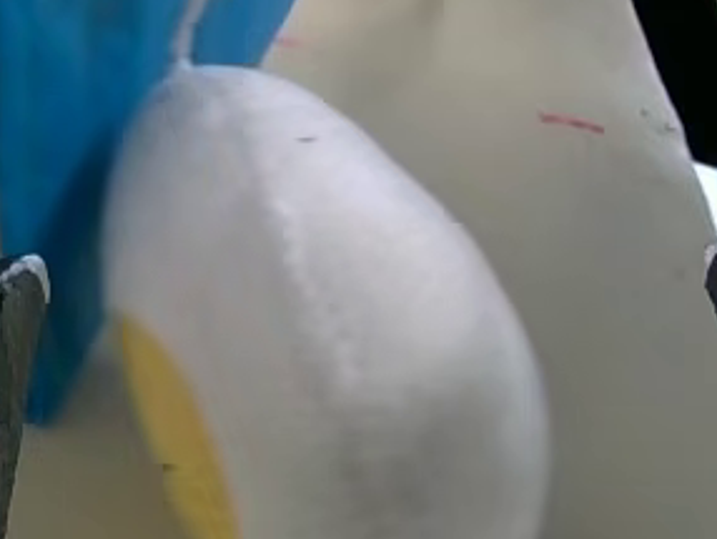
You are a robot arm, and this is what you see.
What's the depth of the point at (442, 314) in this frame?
Somewhere near 123 mm.
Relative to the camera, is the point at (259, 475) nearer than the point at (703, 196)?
yes
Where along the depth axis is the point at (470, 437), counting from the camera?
Maybe 121 mm.
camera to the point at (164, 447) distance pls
Roughly 139 mm from the viewpoint.
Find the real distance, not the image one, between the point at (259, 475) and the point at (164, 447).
I get 24 mm.
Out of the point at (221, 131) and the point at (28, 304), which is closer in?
The point at (28, 304).
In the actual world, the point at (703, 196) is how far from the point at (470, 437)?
179 mm or so.
